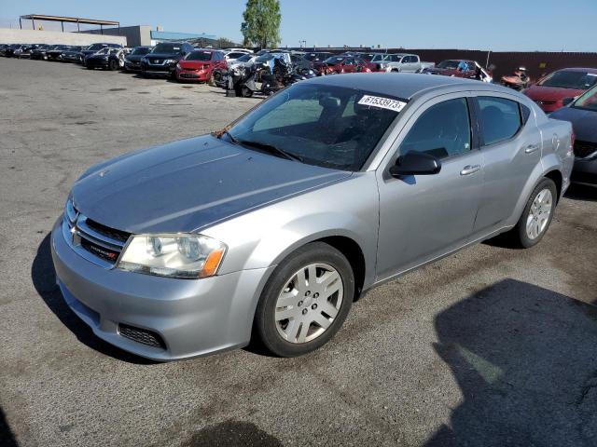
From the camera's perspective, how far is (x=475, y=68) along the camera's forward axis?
91.9 feet

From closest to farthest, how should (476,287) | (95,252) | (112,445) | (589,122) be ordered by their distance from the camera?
(112,445)
(95,252)
(476,287)
(589,122)

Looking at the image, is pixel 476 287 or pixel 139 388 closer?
pixel 139 388

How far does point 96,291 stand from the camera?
256 cm

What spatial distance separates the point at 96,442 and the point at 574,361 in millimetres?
2778

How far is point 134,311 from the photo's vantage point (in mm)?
2471

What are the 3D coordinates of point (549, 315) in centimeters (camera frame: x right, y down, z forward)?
(186, 68, 367)

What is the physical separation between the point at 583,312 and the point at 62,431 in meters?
3.56

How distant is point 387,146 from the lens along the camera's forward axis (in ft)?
10.6

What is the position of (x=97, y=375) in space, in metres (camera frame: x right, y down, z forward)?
(-1.12, 0.85, 2.76)

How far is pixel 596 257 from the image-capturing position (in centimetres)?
482

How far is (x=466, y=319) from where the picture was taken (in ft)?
11.6

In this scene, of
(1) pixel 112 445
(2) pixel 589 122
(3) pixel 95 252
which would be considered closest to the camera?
(1) pixel 112 445

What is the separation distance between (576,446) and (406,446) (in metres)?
0.83

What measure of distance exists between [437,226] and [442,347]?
0.88 meters

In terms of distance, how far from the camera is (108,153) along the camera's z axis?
26.7 feet

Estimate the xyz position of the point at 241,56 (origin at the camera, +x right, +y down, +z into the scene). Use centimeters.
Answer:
(-341, -994, 2941)

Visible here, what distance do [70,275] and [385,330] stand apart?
2.01 meters

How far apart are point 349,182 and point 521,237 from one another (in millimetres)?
2496

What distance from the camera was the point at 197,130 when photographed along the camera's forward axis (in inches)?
422

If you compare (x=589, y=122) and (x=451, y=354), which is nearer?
(x=451, y=354)

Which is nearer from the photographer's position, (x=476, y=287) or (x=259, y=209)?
(x=259, y=209)

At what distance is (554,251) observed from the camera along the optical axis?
4.90 meters
